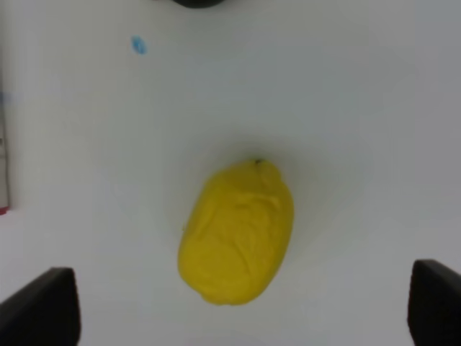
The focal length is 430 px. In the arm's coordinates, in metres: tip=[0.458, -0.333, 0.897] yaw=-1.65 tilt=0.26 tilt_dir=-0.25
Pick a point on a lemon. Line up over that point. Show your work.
Lemon: pixel (237, 231)
Going straight down, the gripper lands at: (228, 202)
Offset right in the image ≈ 0.004 m
Offset up in the image ≈ -0.015 m
Image right, in the arm's axes = (cos(yaw), sin(yaw)) = (cos(-1.65), sin(-1.65)) = (-0.079, -0.997)
Image up, in the arm's axes = (-sin(yaw), cos(yaw)) = (0.997, -0.079)
Move = offset right · image right + offset up · image up = 0.004 · (-0.079, -0.997) + (-0.015) · (0.997, -0.079) = (-0.015, -0.003) m
Goal = tip + move = (0.458, -0.333) + (-0.015, -0.003) = (0.443, -0.336) m
Length of the move = √((-0.015)² + (-0.003)²) = 0.015 m
Lined up before the move (within 0.02 m)? 0.015 < 0.02, so yes
